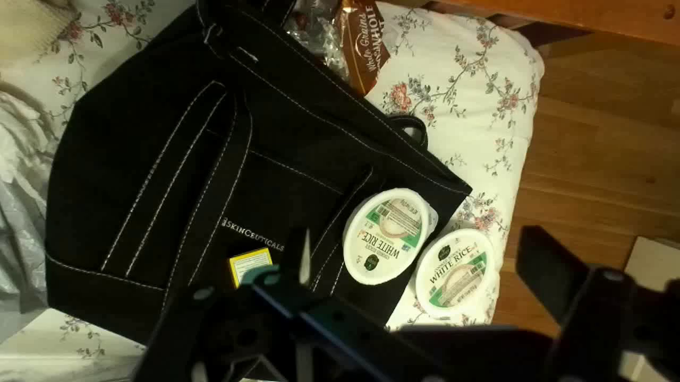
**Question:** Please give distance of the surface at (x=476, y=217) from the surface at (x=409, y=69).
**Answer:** 235 mm

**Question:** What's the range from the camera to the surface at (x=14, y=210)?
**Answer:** 412 mm

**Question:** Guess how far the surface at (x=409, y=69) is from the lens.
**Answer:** 502 mm

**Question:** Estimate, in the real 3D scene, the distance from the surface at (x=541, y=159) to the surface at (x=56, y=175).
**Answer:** 1395 mm

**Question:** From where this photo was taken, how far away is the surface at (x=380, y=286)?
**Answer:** 522 mm

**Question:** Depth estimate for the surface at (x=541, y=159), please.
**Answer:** 1375 mm

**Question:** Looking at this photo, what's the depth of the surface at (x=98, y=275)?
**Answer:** 433 mm

